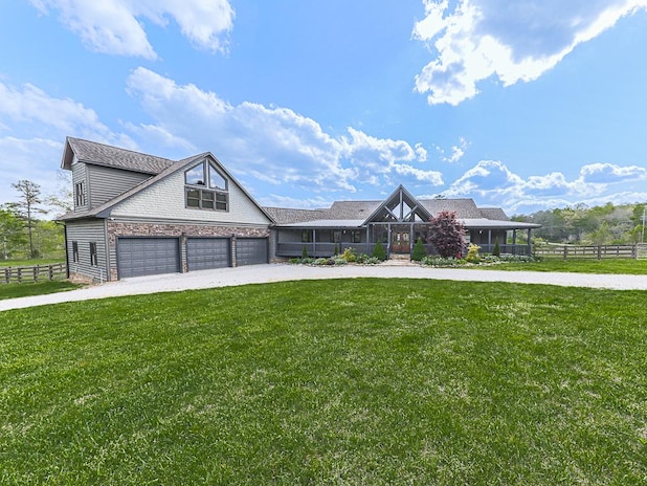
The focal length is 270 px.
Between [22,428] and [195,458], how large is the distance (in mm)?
2014

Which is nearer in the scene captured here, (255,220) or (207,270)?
(207,270)

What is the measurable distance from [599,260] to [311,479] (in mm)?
25119

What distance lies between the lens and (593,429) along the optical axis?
102 inches

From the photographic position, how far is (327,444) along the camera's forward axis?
252 centimetres

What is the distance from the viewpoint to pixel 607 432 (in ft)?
8.46

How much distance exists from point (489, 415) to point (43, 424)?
4.63 metres

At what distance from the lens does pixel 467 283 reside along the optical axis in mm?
10084

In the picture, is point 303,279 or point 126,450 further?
point 303,279

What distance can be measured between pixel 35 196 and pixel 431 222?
42.1 meters

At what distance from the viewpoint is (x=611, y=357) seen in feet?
13.2

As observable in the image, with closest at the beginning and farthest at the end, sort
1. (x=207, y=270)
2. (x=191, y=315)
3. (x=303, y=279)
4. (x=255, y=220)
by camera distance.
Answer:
(x=191, y=315), (x=303, y=279), (x=207, y=270), (x=255, y=220)

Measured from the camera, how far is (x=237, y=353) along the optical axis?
4478 millimetres

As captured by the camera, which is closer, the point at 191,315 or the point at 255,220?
the point at 191,315

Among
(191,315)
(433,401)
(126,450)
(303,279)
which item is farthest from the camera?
(303,279)

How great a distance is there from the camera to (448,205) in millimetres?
26650

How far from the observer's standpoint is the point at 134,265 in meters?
13.8

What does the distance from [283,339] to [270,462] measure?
2.73 meters

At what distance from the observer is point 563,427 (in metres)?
2.65

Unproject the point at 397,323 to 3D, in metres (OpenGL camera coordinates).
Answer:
(1.57, -1.70, -5.80)

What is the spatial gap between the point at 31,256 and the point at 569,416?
1835 inches

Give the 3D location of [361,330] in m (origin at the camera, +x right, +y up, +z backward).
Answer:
(0.77, -1.75, -5.46)

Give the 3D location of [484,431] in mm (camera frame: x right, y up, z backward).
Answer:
(1552, -1814, -2623)
